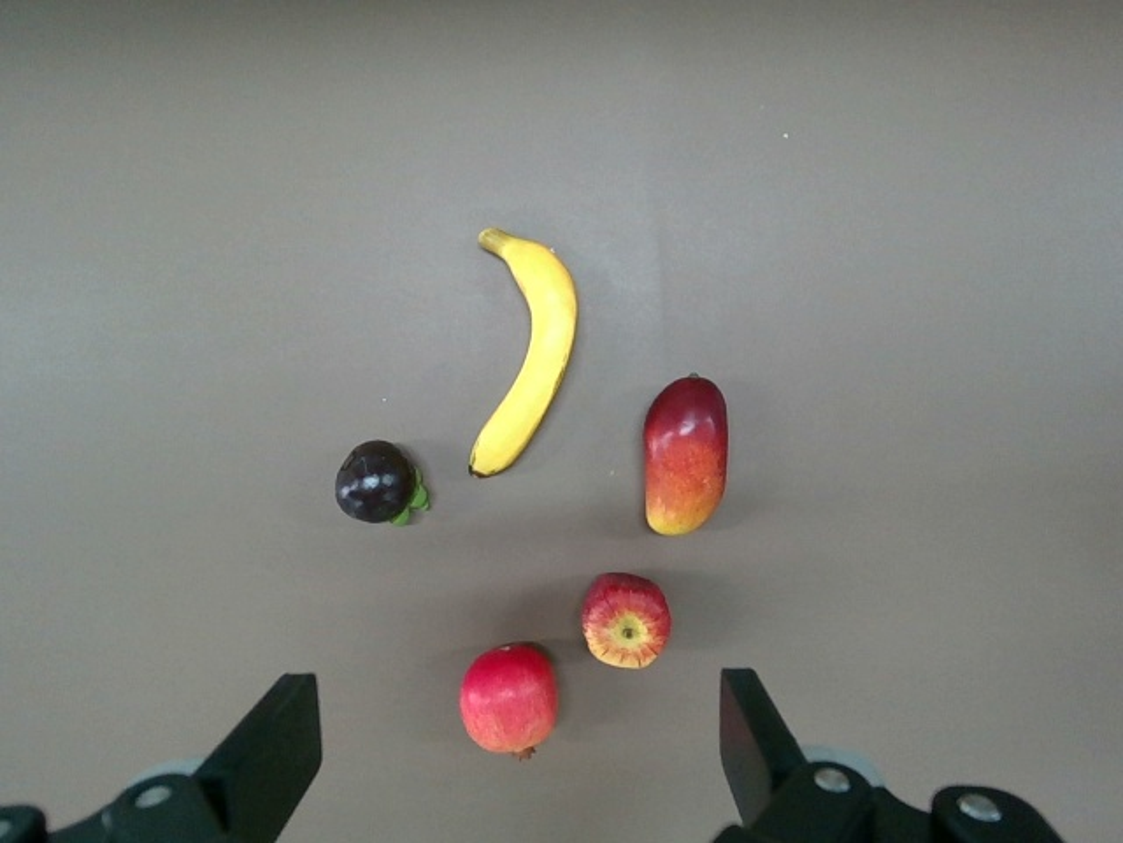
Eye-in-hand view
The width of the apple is 3 inches.
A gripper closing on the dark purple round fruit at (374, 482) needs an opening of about 2 inches.
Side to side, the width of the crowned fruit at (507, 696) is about 3 inches.
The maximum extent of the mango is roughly 5 inches.
